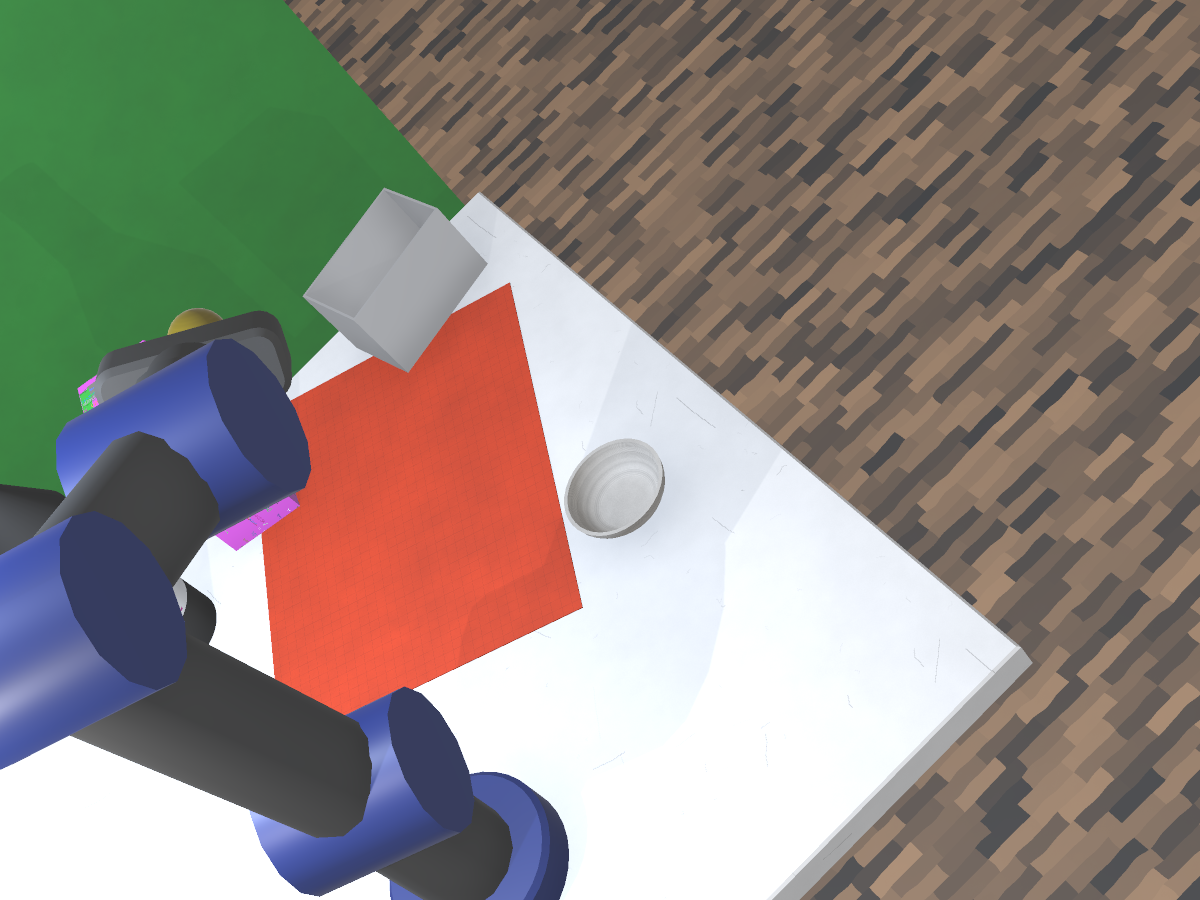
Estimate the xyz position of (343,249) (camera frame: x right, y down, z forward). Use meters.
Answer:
(-0.224, -0.175, 1.635)

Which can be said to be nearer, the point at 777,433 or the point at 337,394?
the point at 337,394

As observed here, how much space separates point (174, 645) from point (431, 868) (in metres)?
0.325

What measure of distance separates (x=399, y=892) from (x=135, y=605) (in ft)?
1.422

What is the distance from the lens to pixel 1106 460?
197.6 centimetres

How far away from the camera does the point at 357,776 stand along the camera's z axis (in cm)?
114.1

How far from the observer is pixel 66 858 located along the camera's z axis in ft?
5.041

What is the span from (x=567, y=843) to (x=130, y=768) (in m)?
0.445

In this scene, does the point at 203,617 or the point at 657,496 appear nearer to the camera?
the point at 657,496

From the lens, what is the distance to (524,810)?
1297 mm

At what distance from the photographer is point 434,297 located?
1627 millimetres

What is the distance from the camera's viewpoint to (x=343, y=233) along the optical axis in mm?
2075

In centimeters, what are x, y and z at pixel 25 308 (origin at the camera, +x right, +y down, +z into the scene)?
(-58.7, -14.4, 191.2)

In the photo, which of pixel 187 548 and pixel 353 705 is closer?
pixel 187 548

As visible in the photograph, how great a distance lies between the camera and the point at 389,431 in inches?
63.31

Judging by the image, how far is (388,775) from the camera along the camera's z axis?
115.0cm

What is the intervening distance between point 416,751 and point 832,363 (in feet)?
3.778
